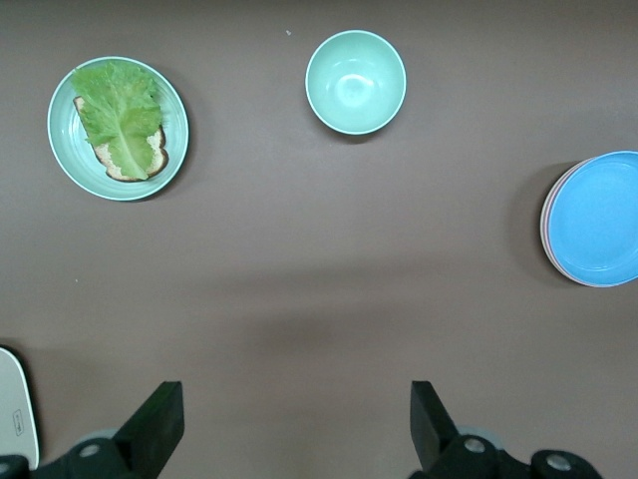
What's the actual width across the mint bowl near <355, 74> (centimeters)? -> My estimate is 13.9 cm.
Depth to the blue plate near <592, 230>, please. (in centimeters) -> It's about 58.5 cm away.
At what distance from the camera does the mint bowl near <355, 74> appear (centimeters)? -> Its depth is about 55.4 cm.
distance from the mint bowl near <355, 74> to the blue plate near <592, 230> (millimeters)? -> Looks like 429 mm.
